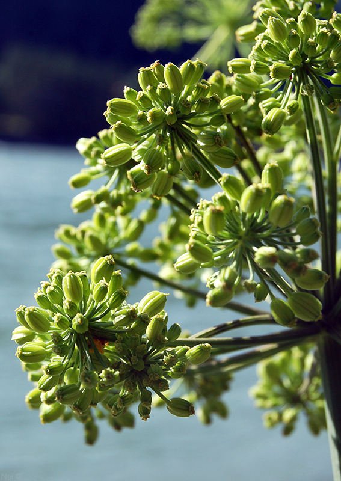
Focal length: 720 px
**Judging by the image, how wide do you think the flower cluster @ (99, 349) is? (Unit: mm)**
43

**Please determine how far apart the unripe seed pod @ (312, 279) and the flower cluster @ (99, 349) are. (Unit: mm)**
50

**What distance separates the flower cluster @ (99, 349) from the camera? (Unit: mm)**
161

